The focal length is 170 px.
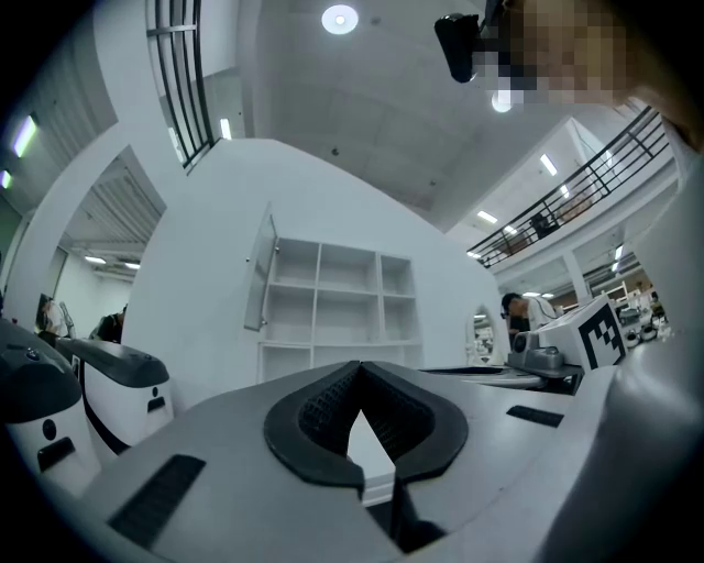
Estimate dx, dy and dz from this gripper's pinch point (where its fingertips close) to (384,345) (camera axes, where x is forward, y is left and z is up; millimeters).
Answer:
(833, -161, -335)

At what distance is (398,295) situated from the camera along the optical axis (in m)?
1.08

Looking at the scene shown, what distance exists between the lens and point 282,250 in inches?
43.73

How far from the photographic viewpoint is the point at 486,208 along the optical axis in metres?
3.92

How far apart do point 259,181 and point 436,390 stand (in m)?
1.96

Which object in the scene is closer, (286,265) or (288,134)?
(286,265)

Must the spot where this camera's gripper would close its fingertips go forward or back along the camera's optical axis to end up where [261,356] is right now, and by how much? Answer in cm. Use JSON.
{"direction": "forward", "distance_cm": 62.6}

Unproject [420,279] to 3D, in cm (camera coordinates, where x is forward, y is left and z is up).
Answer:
(150.9, -61.1, 0.8)

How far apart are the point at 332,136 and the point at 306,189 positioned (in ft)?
10.12

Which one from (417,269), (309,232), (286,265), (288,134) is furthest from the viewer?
(288,134)

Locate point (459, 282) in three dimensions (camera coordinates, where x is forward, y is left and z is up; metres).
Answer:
(1.681, -1.151, -0.015)

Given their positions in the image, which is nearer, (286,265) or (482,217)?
(286,265)

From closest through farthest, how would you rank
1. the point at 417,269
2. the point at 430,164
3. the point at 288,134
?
the point at 417,269, the point at 288,134, the point at 430,164

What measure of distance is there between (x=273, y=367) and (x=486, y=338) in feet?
6.67

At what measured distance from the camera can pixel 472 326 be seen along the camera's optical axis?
147.1 cm

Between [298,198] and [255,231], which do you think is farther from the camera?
[298,198]

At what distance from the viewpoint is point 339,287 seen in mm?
1243

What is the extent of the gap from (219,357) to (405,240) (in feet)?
6.01

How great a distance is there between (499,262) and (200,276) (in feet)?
17.10

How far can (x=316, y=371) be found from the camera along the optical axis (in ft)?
0.32

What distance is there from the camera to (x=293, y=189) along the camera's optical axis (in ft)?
4.79

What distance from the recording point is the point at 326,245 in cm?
108.2

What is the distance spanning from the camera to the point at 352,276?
1.31m

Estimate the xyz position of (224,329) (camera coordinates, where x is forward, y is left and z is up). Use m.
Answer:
(0.892, 0.849, -0.316)

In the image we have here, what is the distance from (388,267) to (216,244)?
4.534 ft

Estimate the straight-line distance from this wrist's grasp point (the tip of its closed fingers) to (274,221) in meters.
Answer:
0.93

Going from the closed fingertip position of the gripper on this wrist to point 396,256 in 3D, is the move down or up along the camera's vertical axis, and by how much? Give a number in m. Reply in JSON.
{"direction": "up", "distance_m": 0.230}
